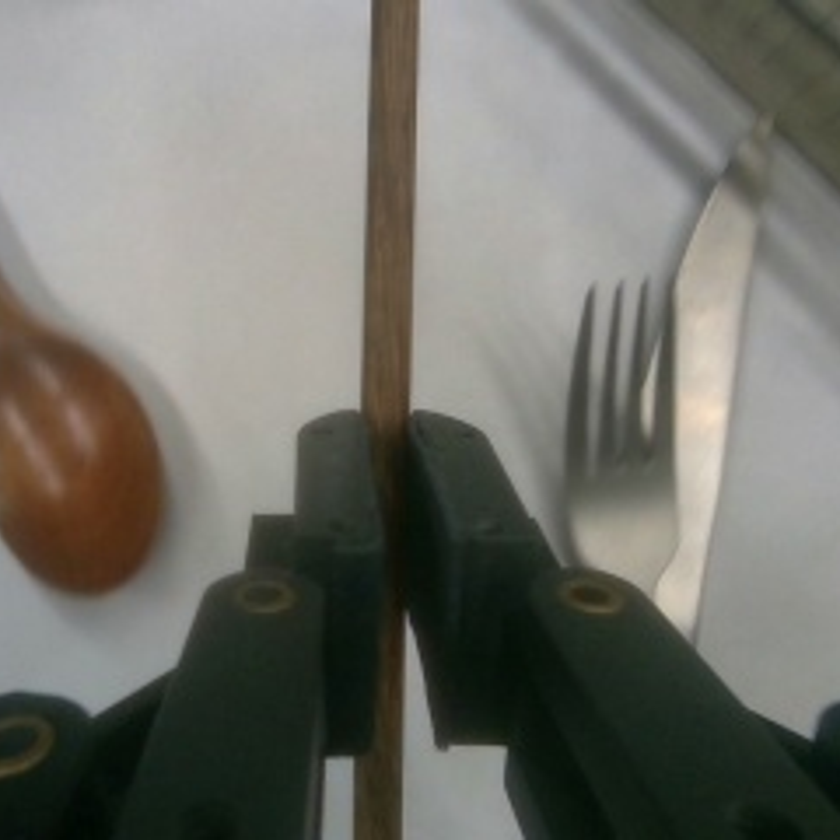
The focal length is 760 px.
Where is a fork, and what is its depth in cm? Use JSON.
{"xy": [621, 446], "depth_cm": 16.9}
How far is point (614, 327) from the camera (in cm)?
17.9
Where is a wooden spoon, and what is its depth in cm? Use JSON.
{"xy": [64, 446], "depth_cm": 16.4}
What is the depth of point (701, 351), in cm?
17.2
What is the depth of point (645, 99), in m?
0.188
